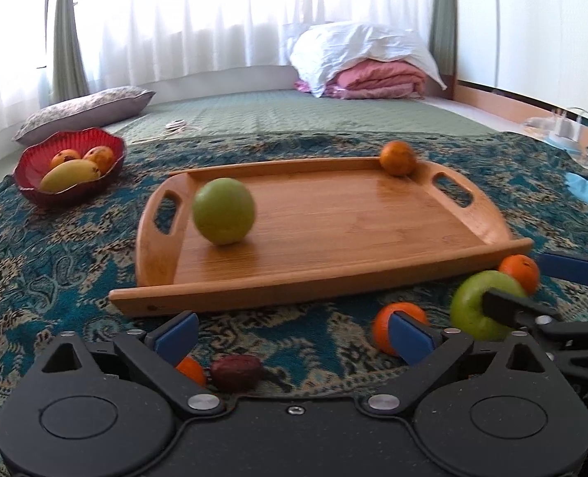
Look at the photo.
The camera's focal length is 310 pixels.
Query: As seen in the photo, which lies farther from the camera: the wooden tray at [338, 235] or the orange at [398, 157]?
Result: The orange.
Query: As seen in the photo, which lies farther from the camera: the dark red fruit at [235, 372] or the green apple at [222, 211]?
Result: The green apple.
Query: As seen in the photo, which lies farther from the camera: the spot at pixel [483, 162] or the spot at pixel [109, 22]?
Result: The spot at pixel [109, 22].
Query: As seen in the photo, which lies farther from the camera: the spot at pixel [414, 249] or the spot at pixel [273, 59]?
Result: The spot at pixel [273, 59].
